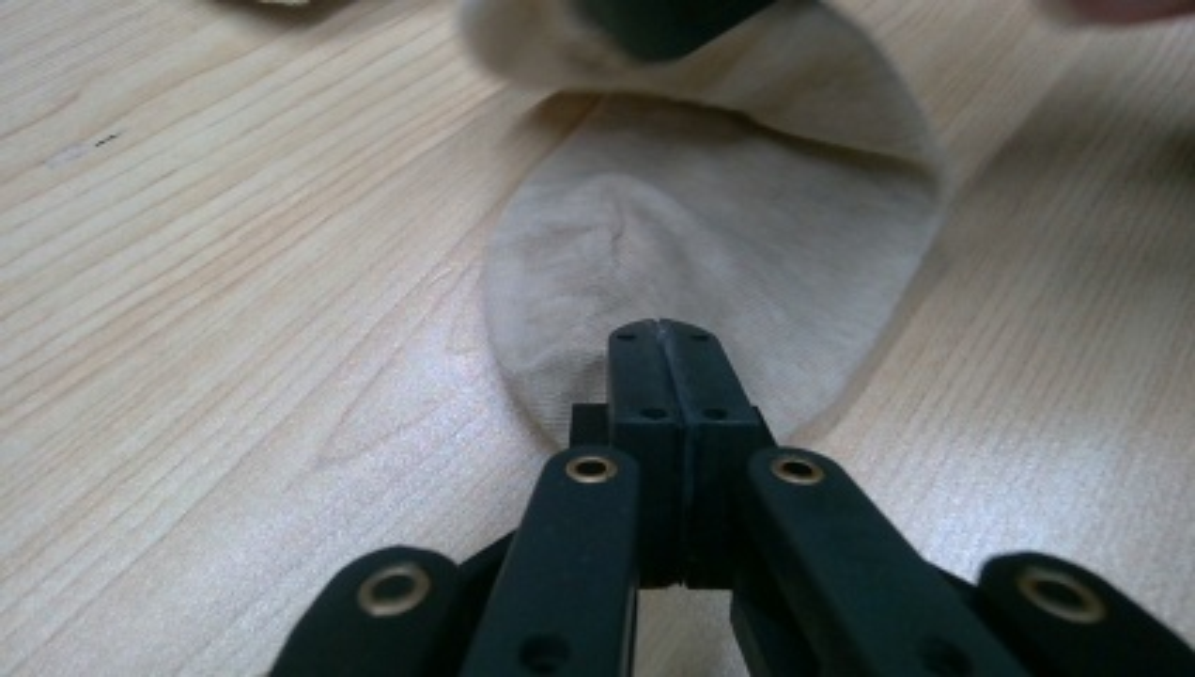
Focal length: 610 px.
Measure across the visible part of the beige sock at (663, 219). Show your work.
Physical size ≈ 9.9 cm
Opposite edges: (499, 221), (936, 216)
Apparent size = sqrt((936 - 499)^2 + (221 - 216)^2) = 437 px
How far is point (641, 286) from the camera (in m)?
0.111
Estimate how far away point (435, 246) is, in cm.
13.4
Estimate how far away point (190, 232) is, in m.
0.136
